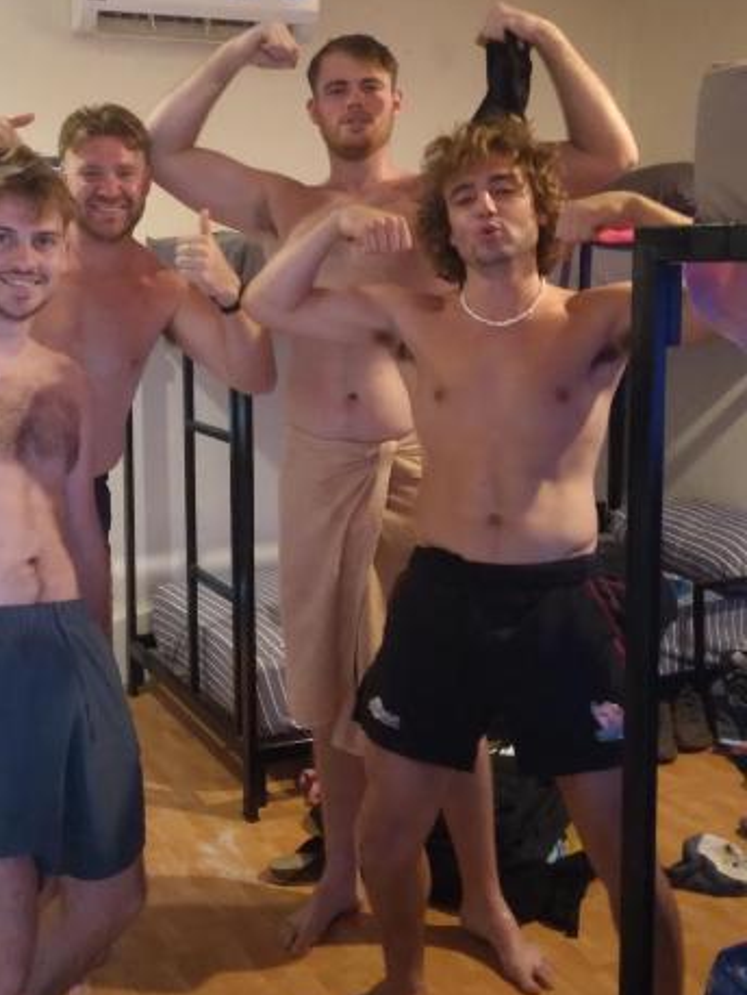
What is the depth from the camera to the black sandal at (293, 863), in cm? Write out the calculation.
Edge pixels: (268, 882), (323, 844)
Actual size parallel to the image plane ≈ 15.7 cm
Size in pixels = √((323 - 268)² + (882 - 844)²) = 67 px
Focal length ≈ 1220 px
Depth = focal length × actual size / size in pixels = 1220 × 15.7 / 67 = 285.9 cm
